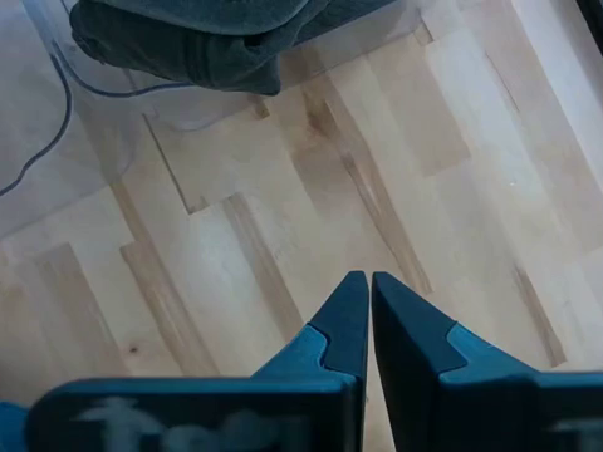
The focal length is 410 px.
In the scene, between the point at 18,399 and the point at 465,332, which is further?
the point at 18,399

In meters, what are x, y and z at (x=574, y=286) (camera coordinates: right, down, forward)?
(0.218, 0.049, 0.305)

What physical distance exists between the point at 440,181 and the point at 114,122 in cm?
25.3

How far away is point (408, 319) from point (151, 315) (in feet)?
0.903

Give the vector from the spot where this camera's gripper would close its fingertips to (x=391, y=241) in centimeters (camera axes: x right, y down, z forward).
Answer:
(4.9, -0.7, 20.4)

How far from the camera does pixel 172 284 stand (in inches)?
12.36

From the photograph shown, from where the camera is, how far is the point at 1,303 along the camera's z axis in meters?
0.316

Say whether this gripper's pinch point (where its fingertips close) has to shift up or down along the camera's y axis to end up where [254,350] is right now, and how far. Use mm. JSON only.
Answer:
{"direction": "down", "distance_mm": 75}

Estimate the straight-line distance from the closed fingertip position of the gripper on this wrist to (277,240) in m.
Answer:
0.210

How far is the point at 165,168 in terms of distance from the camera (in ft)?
1.046

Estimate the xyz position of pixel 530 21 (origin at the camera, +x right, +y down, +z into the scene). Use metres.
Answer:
(0.189, -0.168, 0.317)

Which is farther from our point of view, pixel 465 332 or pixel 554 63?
pixel 554 63

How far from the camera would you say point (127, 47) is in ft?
0.642

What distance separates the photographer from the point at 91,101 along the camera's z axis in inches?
12.69

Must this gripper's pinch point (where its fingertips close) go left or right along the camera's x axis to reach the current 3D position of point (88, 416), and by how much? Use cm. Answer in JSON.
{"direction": "left", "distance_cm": 3.9}

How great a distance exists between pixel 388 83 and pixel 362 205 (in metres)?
0.099

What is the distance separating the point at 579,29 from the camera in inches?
12.43

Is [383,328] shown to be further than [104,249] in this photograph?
No

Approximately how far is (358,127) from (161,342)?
0.722ft

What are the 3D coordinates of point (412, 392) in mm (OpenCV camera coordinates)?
(20, 30, 71)

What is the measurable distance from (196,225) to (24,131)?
0.476 feet

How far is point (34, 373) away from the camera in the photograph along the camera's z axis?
0.313 metres

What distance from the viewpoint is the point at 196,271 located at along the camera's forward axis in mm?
314

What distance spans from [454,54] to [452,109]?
46 mm

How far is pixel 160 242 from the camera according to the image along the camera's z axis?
12.44 inches
